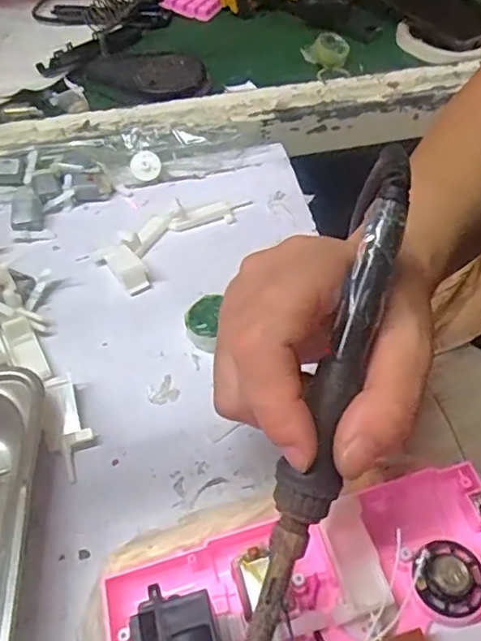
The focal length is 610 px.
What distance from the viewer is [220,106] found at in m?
0.50

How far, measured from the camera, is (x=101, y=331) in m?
0.38

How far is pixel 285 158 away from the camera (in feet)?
1.55

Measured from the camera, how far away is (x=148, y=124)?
19.31 inches

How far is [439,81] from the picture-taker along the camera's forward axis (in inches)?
20.44

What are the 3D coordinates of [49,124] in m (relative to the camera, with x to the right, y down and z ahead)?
(-0.157, -0.162, 0.494)

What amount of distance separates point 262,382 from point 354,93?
1.289 feet

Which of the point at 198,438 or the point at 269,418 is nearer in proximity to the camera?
the point at 269,418

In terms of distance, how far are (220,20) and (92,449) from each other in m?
0.50

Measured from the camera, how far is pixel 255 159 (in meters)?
0.48

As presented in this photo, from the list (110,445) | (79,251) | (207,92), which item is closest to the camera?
(110,445)

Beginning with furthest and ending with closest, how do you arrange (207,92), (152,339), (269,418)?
(207,92) > (152,339) > (269,418)

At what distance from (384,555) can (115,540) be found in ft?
0.42

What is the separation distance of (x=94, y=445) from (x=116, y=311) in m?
0.09

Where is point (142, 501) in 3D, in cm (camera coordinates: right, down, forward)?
(-4.9, 9.0, 31.3)

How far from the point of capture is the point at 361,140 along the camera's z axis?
21.06 inches

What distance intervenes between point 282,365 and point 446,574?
12.1 centimetres

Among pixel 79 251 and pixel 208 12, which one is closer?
pixel 79 251

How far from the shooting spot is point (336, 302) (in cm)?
21.8

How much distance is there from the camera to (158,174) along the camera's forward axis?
0.47 metres

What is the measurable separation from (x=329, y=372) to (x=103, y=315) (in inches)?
8.44

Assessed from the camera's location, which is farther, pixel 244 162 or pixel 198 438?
pixel 244 162

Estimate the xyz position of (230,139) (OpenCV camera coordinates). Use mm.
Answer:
(-8, -146, 480)
